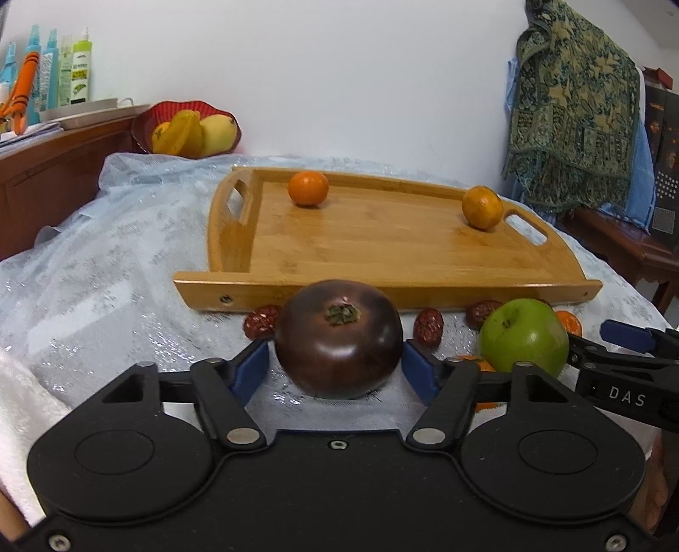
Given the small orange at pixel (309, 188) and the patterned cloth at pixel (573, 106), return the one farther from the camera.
The patterned cloth

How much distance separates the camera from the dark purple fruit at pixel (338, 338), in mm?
~124 mm

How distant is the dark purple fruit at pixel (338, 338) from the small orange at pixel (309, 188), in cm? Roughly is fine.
~21 cm

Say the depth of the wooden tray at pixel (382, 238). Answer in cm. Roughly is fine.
~29 cm

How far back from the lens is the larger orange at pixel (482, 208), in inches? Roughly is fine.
~13 in

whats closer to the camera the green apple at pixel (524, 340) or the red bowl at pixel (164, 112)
The green apple

